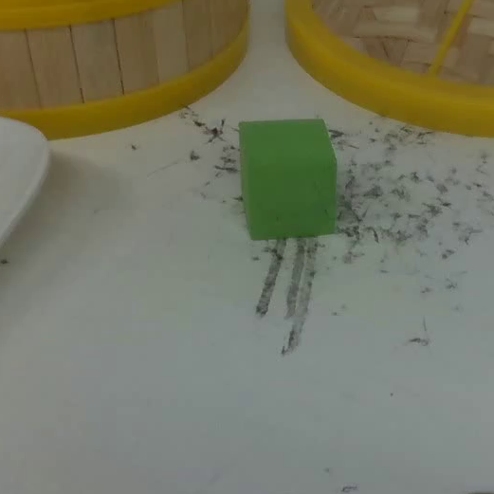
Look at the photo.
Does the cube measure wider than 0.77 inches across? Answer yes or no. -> Yes
